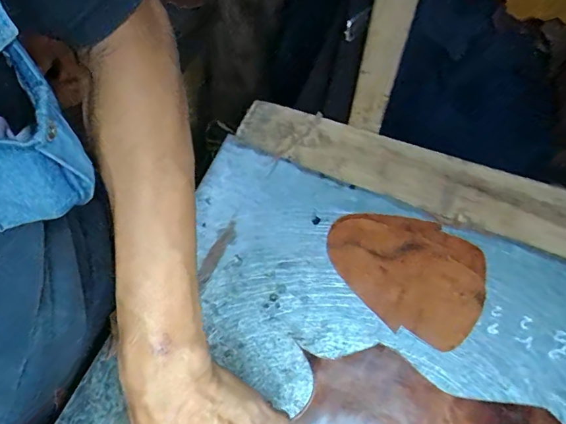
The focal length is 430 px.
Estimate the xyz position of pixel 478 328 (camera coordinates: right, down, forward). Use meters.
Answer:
(0.182, 0.109, 0.413)

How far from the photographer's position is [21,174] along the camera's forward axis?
0.20m

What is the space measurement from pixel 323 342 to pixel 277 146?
9.33 inches

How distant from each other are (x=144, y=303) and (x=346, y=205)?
26.3cm

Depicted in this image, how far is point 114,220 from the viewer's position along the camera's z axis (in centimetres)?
26.8

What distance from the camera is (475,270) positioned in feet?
1.43

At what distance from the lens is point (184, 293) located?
27.5 cm

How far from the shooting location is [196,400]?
0.27 meters

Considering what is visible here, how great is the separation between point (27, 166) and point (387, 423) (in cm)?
33.8

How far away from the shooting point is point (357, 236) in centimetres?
45.0

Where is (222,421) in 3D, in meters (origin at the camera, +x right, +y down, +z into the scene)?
(-0.040, 0.138, 0.283)

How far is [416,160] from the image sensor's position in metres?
0.51

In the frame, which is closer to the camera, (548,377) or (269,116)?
(548,377)

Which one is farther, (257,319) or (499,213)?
(499,213)

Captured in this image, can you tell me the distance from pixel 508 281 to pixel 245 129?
13.06 inches

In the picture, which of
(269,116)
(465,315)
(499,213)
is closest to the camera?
(465,315)

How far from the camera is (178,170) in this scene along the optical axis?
28.0cm

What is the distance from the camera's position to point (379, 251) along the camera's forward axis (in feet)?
1.45

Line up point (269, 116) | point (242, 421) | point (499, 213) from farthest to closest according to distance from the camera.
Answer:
point (269, 116), point (499, 213), point (242, 421)

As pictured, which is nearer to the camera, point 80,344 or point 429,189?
point 80,344

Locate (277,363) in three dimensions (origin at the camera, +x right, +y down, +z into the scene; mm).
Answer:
(-5, 138, 394)

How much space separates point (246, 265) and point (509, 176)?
1.016ft

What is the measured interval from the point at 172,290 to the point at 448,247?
0.967 feet
